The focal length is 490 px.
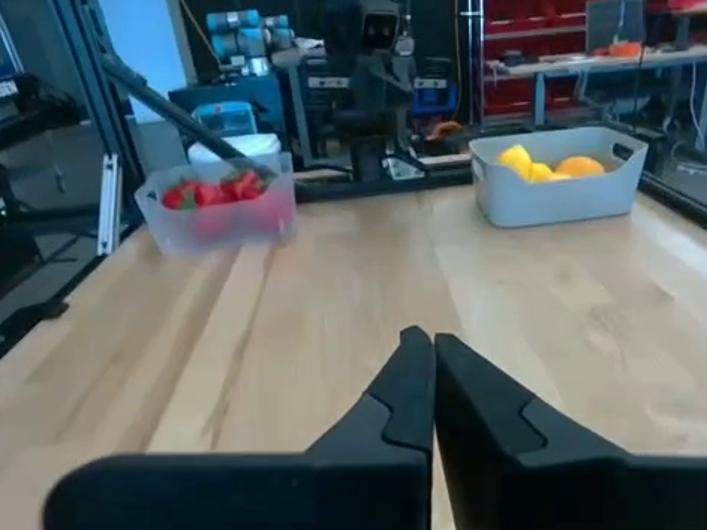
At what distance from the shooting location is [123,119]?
2.346 ft

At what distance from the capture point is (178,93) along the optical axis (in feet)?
8.936

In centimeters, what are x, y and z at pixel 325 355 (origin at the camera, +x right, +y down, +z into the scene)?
(-2.2, 7.5, 40.2)

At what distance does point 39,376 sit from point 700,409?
50.7 centimetres

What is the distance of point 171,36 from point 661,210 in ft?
13.152

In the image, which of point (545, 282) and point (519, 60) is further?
point (519, 60)

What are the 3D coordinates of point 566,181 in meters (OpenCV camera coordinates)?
(0.249, -0.097, 0.547)

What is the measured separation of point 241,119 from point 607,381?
268.8cm

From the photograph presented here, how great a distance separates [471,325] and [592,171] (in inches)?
12.84

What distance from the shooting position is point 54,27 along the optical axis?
0.656 meters

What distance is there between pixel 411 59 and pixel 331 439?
0.560 metres

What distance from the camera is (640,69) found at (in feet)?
9.869

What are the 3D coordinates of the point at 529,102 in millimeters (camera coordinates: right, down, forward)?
(1264, -1165, 3394)

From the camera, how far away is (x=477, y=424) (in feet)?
0.236

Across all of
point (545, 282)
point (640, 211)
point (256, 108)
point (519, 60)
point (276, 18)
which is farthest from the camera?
point (519, 60)

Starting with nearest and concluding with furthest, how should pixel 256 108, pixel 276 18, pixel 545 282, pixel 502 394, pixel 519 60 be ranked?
1. pixel 502 394
2. pixel 545 282
3. pixel 256 108
4. pixel 276 18
5. pixel 519 60

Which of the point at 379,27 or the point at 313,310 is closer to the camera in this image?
the point at 313,310

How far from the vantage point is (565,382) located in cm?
33.2

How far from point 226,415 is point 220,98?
2713 millimetres

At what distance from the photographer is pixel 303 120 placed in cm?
287.8

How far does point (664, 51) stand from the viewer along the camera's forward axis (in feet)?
9.674

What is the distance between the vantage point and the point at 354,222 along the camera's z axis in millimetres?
669
